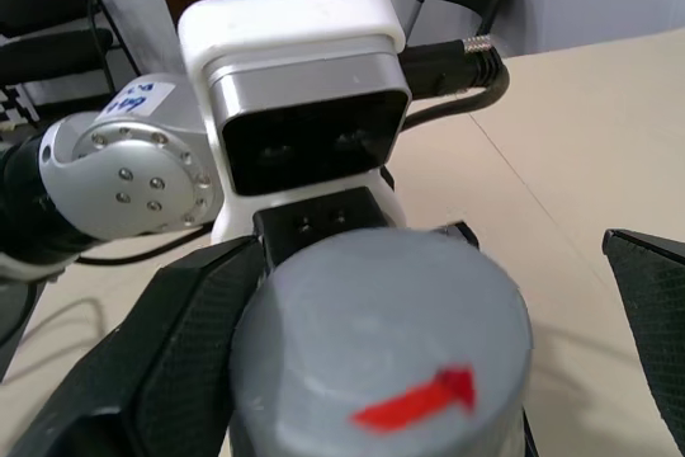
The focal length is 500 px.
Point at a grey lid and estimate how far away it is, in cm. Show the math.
Location: (357, 321)
Edges: (232, 359), (529, 359)
Apparent size = 529 - 232 = 297 px
Physical size ≈ 4.7 cm
Depth = focal length × physical size / apparent size = 500 × 4.7 / 297 = 7.9 cm
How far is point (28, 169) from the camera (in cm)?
19.6
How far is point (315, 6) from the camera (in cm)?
10.6
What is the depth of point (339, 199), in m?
0.133
